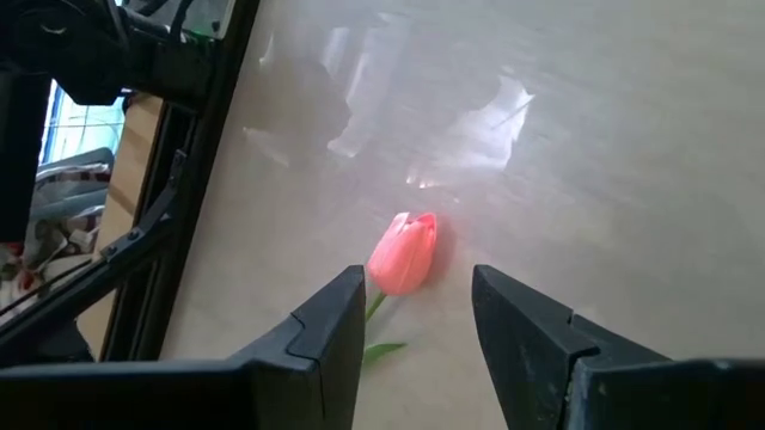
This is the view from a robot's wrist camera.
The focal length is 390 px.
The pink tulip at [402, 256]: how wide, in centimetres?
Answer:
3.0 centimetres
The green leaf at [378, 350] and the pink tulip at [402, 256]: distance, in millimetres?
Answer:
71 millimetres
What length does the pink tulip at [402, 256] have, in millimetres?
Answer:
49 millimetres
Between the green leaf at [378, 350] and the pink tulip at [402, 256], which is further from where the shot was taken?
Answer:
The green leaf
